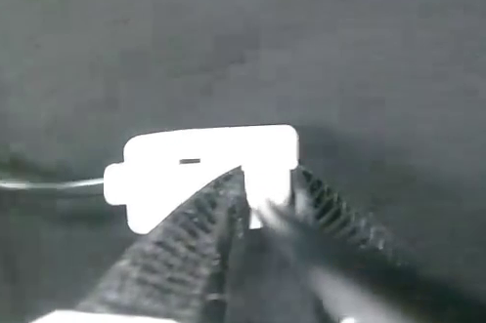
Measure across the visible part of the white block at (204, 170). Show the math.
True span ≈ 5.9 cm
Endpoints: (103, 193), (298, 150)
Apparent span = √((298 − 103)² + (193 − 150)²) = 200 px
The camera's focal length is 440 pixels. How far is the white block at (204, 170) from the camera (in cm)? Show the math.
Depth = focal length × true span ÷ apparent span = 440 × 5.9 ÷ 200 = 13.0 cm
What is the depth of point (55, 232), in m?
0.150
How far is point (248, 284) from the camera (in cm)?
14.8
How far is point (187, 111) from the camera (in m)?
0.150
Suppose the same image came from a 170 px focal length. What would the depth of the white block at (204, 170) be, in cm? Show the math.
Depth = focal length × true span ÷ apparent span = 170 × 5.9 ÷ 200 = 5.0 cm
